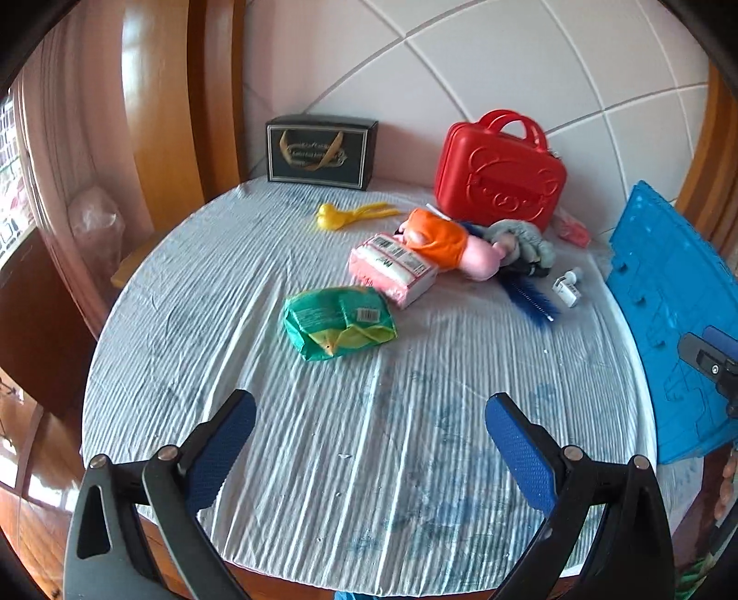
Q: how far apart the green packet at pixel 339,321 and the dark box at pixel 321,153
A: about 481mm
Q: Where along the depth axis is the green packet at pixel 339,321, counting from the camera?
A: about 352mm
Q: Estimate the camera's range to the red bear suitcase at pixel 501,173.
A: about 499mm
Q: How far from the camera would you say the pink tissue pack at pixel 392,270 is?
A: about 398mm
